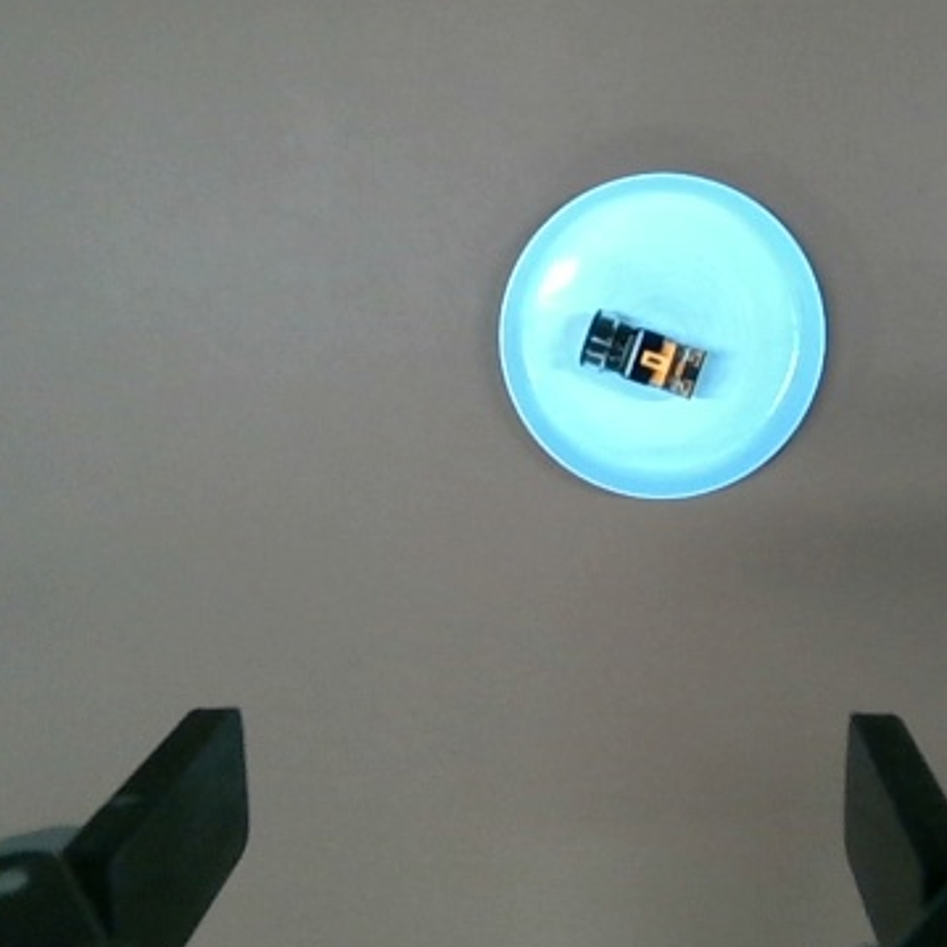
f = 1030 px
Query: Edge to edge, how wide is the light blue plate? [cm]
Result: 18.6
